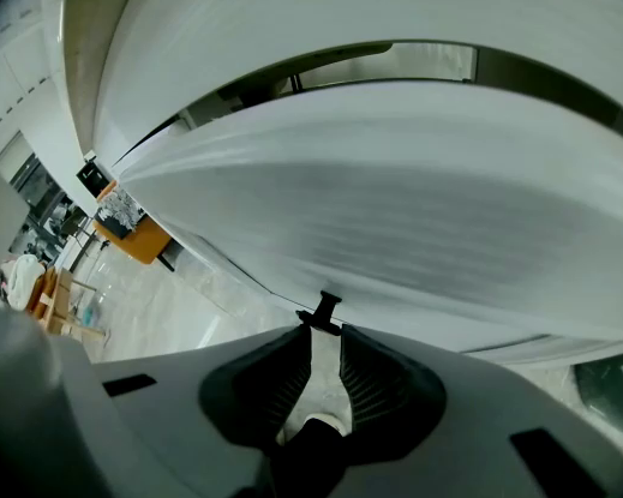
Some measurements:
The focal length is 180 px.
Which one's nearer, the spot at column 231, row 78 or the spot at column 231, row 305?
spot at column 231, row 78
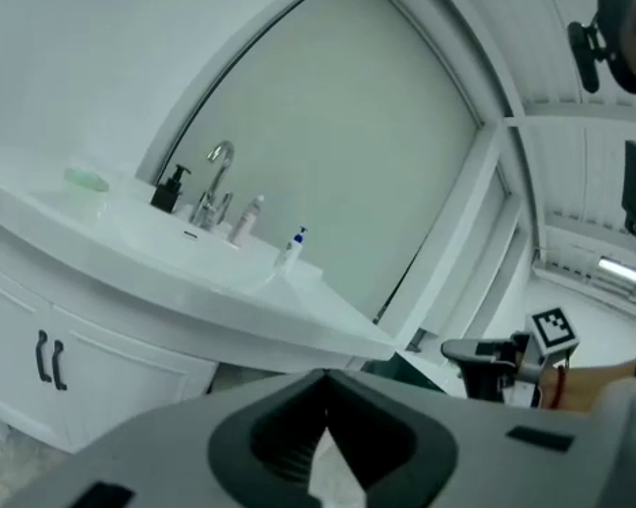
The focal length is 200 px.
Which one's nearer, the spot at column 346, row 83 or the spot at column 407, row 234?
spot at column 346, row 83
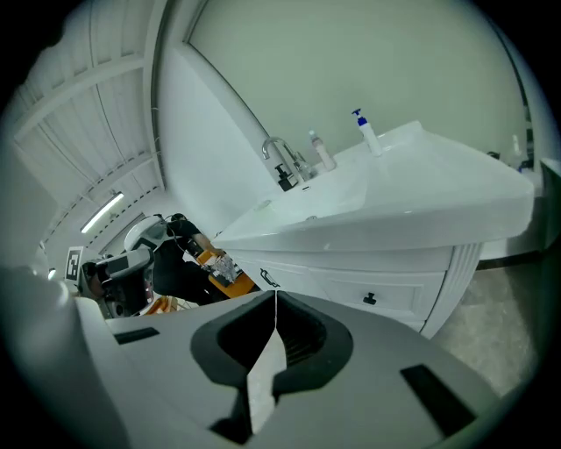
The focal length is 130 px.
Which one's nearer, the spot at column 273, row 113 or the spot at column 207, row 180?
spot at column 273, row 113
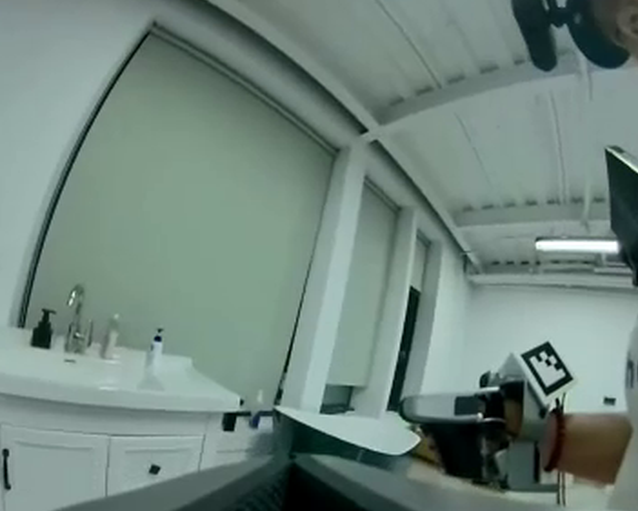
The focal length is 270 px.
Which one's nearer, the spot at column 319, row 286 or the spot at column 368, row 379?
spot at column 319, row 286
